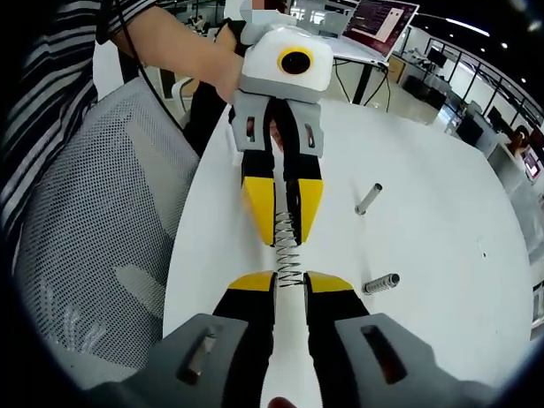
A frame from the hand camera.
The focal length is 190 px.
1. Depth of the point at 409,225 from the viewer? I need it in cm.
24.8
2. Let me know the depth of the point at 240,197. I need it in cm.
25.7
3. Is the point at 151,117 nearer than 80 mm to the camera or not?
nope
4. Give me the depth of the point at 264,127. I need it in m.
0.145
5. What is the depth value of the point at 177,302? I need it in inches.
6.6
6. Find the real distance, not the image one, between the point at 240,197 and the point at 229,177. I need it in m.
0.043
